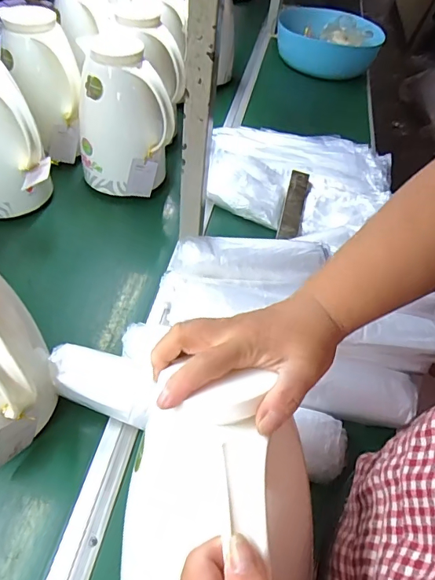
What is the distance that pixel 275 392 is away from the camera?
284 millimetres

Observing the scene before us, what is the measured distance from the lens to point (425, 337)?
0.591 metres

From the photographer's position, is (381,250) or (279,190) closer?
(381,250)

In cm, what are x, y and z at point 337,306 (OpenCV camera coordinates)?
(9.1, 1.3, 33.1)

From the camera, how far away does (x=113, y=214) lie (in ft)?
2.818

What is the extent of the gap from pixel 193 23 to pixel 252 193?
1.369ft

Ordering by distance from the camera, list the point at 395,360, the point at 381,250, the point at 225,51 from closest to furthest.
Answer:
the point at 381,250
the point at 395,360
the point at 225,51

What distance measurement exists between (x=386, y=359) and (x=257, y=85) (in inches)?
41.34

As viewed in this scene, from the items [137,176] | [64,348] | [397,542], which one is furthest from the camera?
[137,176]

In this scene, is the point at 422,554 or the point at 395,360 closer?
the point at 422,554

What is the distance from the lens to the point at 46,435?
52.3cm

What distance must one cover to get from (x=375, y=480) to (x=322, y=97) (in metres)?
1.322

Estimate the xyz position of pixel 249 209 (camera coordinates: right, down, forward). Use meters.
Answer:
(0.060, -0.153, 0.827)

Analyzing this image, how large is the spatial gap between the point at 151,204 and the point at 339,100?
831 mm

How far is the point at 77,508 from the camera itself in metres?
0.490

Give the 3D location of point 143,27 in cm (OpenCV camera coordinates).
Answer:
(-14.0, -49.3, 82.0)

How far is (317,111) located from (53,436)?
125.2 centimetres

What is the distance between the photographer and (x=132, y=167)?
0.803m

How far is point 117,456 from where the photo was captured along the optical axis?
512 mm

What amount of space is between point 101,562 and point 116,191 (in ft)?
2.023

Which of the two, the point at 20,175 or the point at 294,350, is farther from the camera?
the point at 20,175

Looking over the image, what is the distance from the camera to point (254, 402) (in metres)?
0.285

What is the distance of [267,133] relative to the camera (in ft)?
3.387
